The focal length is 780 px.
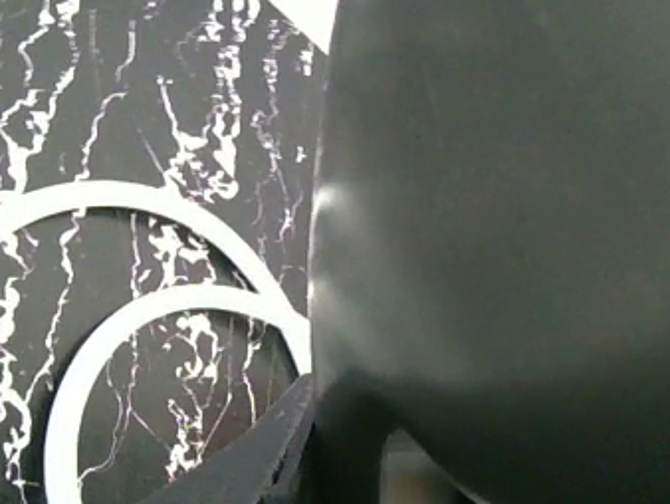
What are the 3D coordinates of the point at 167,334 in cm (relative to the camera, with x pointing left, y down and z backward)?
(9.7, 4.8, -45.8)

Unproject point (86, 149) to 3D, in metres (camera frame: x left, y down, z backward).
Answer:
(0.142, -0.058, -0.460)

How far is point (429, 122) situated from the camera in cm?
7.0

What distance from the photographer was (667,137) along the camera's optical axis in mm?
52

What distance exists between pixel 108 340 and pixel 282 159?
0.230 meters

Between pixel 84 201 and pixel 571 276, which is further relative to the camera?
pixel 84 201

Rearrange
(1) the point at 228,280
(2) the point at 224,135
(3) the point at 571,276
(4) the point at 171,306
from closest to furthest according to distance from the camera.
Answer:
(3) the point at 571,276 < (4) the point at 171,306 < (1) the point at 228,280 < (2) the point at 224,135

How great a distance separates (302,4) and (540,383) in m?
0.649

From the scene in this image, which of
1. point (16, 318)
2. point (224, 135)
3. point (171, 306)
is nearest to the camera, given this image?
point (16, 318)

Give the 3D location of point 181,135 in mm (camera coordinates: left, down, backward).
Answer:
(100, -76, -525)

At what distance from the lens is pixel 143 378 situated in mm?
433

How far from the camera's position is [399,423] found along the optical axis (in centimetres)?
8.1

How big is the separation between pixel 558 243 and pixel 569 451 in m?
0.017

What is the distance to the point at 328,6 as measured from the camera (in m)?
0.671

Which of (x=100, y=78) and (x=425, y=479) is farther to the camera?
(x=100, y=78)

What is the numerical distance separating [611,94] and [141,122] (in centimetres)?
47.2

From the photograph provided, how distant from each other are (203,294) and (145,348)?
0.057 metres

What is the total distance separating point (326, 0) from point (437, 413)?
2.077 ft

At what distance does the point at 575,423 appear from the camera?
0.199 ft

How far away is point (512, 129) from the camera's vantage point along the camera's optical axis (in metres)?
0.063

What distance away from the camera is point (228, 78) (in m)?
0.584

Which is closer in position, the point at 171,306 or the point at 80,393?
the point at 80,393

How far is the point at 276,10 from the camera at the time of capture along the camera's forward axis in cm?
66.6
